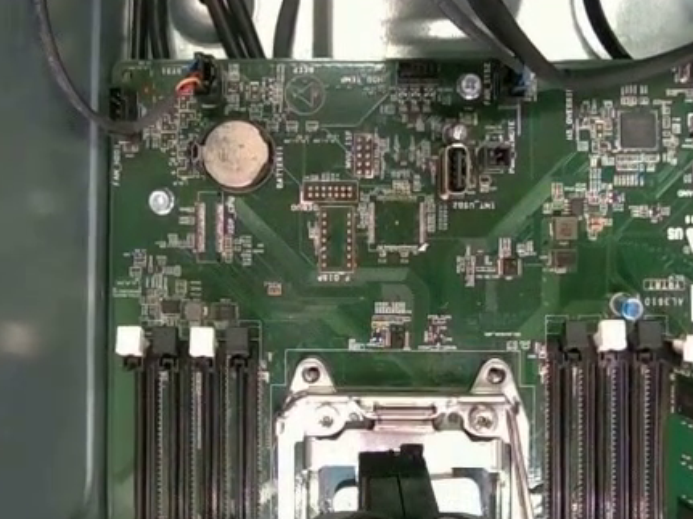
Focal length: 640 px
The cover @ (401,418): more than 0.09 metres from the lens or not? yep
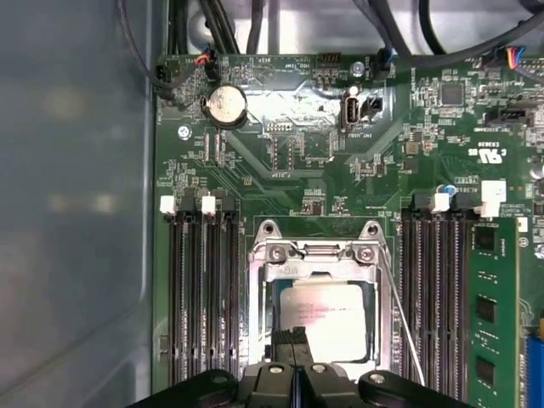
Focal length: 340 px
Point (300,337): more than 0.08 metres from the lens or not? yep
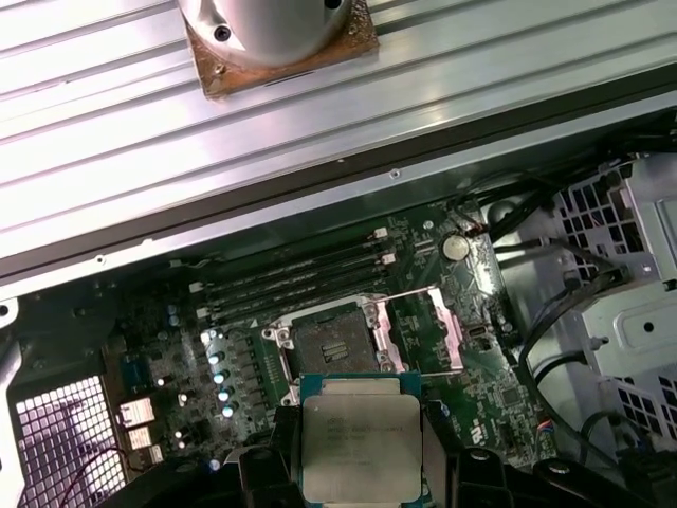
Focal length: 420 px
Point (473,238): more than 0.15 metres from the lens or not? yep
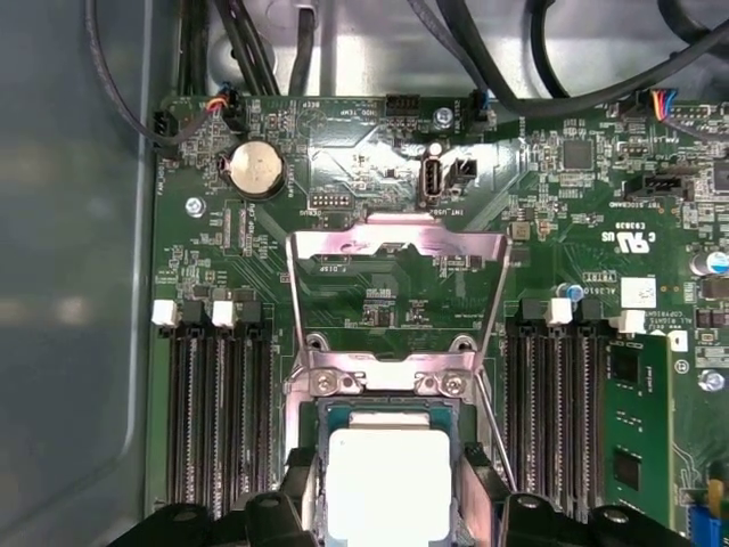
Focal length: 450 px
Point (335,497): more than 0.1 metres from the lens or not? yep
